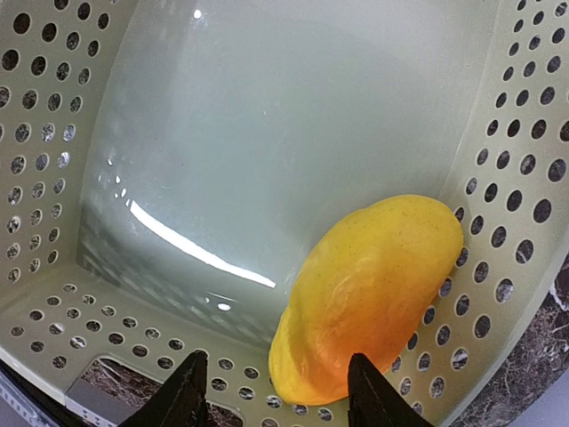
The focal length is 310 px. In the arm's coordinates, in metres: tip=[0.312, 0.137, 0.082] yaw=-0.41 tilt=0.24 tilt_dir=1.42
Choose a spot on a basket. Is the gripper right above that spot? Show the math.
Basket: at (188, 141)
Spot straight below the gripper: (282, 321)
Offset right in the image ≈ -0.048 m
Offset up in the image ≈ 0.075 m
Image right, in the arm's axes = (cos(yaw), sin(yaw)) = (cos(-0.41), sin(-0.41)) = (0.917, -0.399)
Image up, in the arm's axes = (-sin(yaw), cos(yaw)) = (0.399, 0.917)
Move = offset right × image right + offset up × image up = -0.048 × (0.917, -0.399) + 0.075 × (0.399, 0.917) = (-0.014, 0.088) m
New position = tip + move = (0.312, 0.137) + (-0.014, 0.088) = (0.298, 0.225) m
Distance to move = √((-0.014)² + 0.088²) = 0.089 m
Lined up (within 0.02 m)? 0.089 ≥ 0.02, so no
